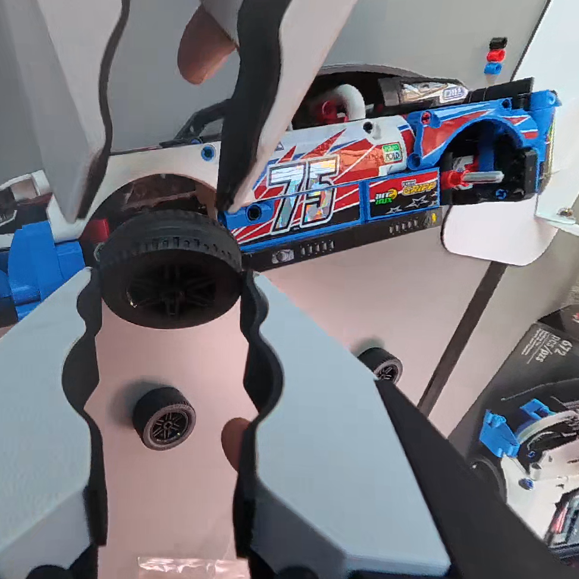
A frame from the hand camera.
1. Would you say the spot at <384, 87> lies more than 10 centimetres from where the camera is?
Yes.
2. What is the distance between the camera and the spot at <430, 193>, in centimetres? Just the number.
22.3
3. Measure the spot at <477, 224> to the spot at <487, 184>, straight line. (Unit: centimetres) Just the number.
21.2
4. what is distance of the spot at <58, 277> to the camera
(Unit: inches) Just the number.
5.4
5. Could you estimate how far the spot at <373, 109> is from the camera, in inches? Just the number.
9.3
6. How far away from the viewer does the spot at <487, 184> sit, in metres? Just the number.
0.270
